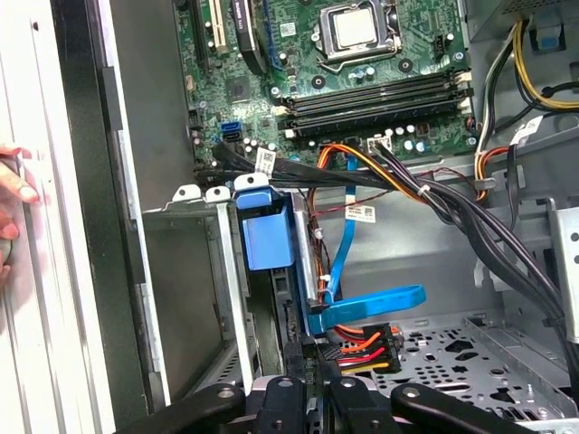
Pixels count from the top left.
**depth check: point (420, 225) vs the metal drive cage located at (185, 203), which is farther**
Probably point (420, 225).

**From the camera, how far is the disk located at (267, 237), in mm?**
I'd estimate 180 millimeters.

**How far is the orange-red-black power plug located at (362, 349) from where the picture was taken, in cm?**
That's 17.9 centimeters.

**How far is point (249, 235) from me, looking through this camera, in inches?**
Maybe 7.1 inches.

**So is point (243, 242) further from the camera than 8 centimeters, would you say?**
Yep

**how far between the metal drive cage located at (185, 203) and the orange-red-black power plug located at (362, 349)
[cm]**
Looks like 12.0 centimeters.

